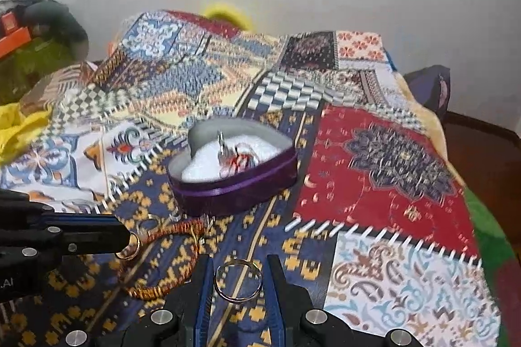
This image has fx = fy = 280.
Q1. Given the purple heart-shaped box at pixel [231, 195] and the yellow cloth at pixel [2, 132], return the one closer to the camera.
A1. purple heart-shaped box

